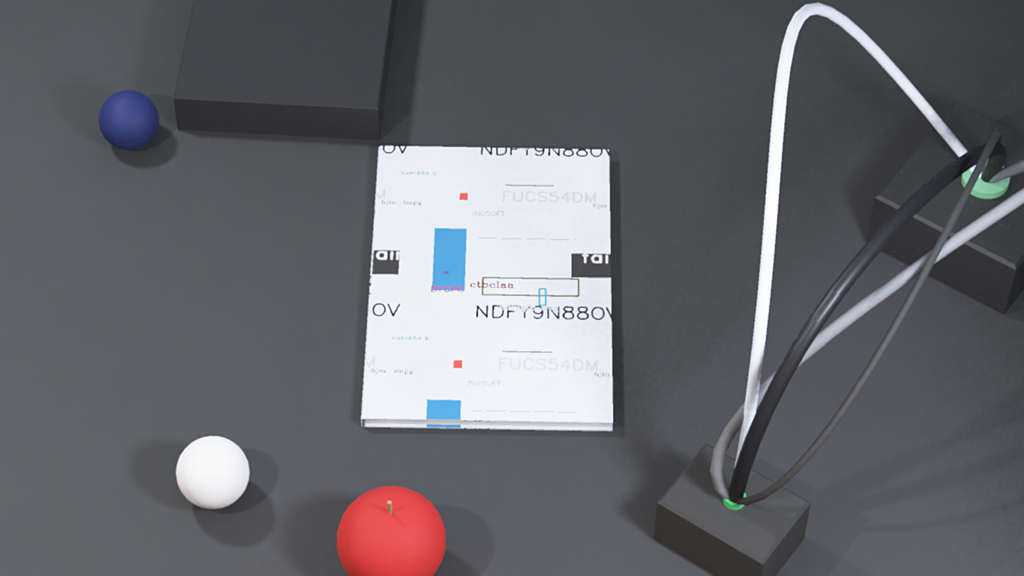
- How far from the camera would you say the surface at (1002, 424) is? I need it in metres. Use a full sentence.
- The camera sees the surface at (1002, 424) at a depth of 1.51 metres.
- What's the camera depth reading for the ball at pixel (212, 472)? I need it in metres. Use a full sentence.
- From where the picture was taken, the ball at pixel (212, 472) is about 1.43 metres away.
- The book at pixel (490, 290) is less than 1.9 metres from camera, true? Answer yes or no.
- yes
